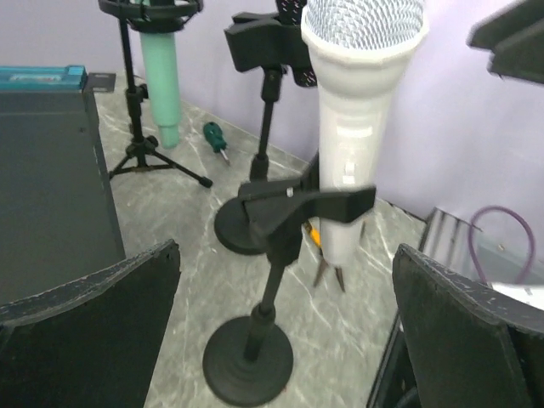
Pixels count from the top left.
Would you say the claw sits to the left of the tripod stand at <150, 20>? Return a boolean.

false

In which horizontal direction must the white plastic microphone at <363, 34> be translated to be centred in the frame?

left

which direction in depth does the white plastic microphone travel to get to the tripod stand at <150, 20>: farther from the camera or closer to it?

farther

